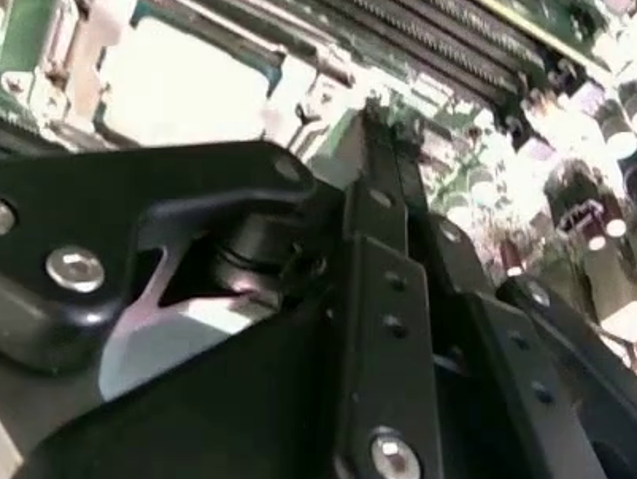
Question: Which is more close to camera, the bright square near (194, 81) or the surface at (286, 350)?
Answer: the surface at (286, 350)

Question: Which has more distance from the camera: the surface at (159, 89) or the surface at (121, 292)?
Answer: the surface at (159, 89)

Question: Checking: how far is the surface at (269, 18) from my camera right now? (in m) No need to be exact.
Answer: 0.16 metres

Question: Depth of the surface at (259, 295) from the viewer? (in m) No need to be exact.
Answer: 0.11 metres

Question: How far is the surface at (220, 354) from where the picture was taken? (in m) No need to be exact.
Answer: 0.08 metres

